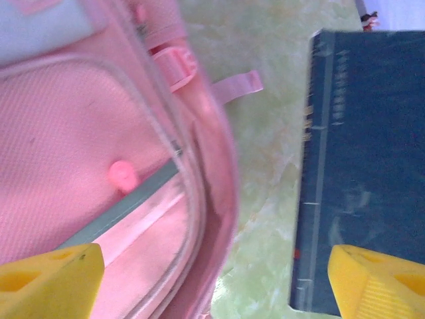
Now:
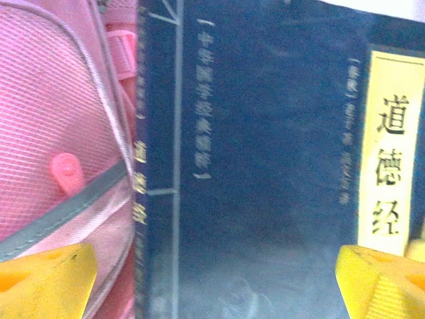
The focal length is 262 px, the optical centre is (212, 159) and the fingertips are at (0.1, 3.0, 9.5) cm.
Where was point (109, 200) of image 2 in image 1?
[163, 195]
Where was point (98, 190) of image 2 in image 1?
[151, 188]
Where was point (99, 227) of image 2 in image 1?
[156, 220]
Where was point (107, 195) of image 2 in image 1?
[161, 191]
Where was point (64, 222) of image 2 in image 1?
[124, 216]
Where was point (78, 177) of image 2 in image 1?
[132, 178]
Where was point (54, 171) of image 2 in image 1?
[110, 177]
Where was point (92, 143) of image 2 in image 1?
[142, 150]
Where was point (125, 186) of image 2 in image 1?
[177, 182]
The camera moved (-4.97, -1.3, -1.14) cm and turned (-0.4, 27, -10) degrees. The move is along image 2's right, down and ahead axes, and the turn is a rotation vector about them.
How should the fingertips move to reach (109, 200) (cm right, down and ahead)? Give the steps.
Match in image 1: (163, 195)
Lens distortion: small
Without the rotation = (163, 195) rotated by (0.4, -27, 10) degrees = (4, 178)
Shift in x = 4 - 109 = -105 px
Pixels from centre = 4 - 212 = -208 px
Depth = (focal length * move right - pixels from centre * move ahead) / shift = (262 * (-4.97) - (-208) * (-1.14)) / (-105) = (-1302.14 - 237.12) / (-105) = -1539.26 / (-105) = 14.7 cm
Right of the camera = (x - centre x) * depth / focal length = (109 - 212) * 14.7 / 262 = -5.8 cm
Down from the camera = (y - centre y) * depth / focal length = (200 - 159) * 14.7 / 262 = 2.3 cm
Offset = (right, down, depth) - fingertips = (-5.8, 2.3, 14.7) - (0.1, 3.0, 9.5) = (-5.9, -0.7, 5.2) cm
If I closed now, would that point be between the fingertips? no
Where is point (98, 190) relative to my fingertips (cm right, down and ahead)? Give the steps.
Match in image 1: (151, 188)
Lens distortion: small
Without the rotation = (151, 188) rotated by (0.4, -27, 10) degrees = (-14, 167)
Shift in x = -14 - 98 = -112 px
Pixels from centre = -14 - 212 = -226 px
Depth = (focal length * move right - pixels from centre * move ahead) / shift = (262 * (-4.97) - (-226) * (-1.14)) / (-112) = (-1302.14 - 257.64) / (-112) = -1559.78 / (-112) = 13.9 cm
Right of the camera = (x - centre x) * depth / focal length = (98 - 212) * 13.9 / 262 = -6.0 cm
Down from the camera = (y - centre y) * depth / focal length = (190 - 159) * 13.9 / 262 = 1.6 cm
Offset = (right, down, depth) - fingertips = (-6.0, 1.6, 13.9) - (0.1, 3.0, 9.5) = (-6.1, -1.4, 4.4) cm
If I closed now, would that point be between the fingertips? no
